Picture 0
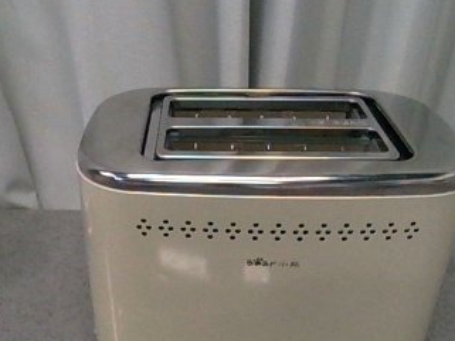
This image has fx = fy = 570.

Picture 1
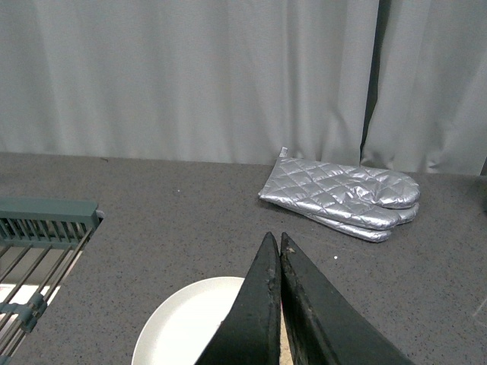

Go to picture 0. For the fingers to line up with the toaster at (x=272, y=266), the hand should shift 2.1 in right.
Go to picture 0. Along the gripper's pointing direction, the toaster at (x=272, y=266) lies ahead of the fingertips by 8.2 in.
